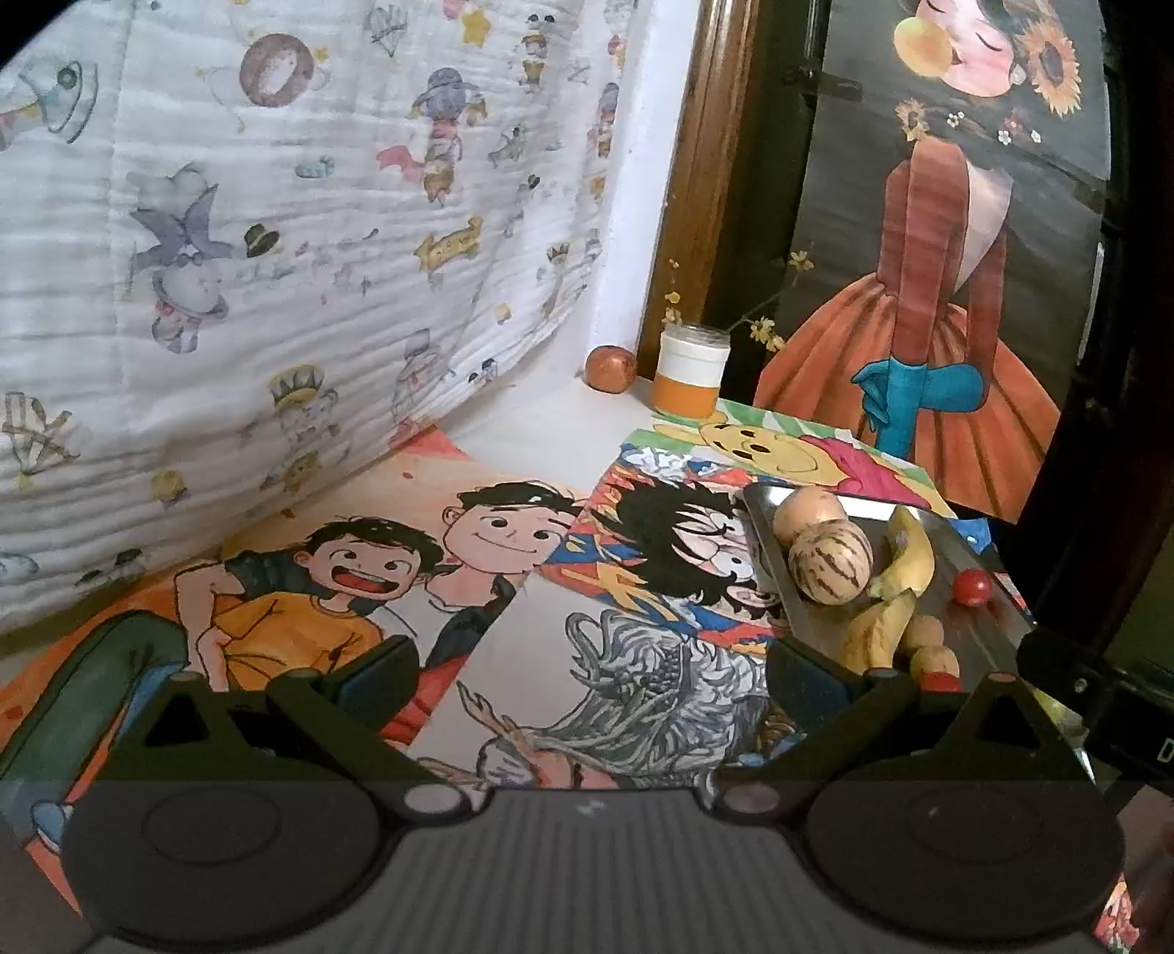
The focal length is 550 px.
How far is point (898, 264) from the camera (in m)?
0.732
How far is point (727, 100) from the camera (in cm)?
54.2
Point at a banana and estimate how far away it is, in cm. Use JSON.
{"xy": [907, 566], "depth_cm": 31.4}
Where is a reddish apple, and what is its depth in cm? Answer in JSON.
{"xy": [611, 369], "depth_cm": 65.2}
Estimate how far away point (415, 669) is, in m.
0.130
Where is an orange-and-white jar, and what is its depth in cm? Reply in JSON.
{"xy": [692, 371], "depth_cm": 59.6}
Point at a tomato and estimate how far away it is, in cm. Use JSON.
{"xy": [971, 588], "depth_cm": 31.4}
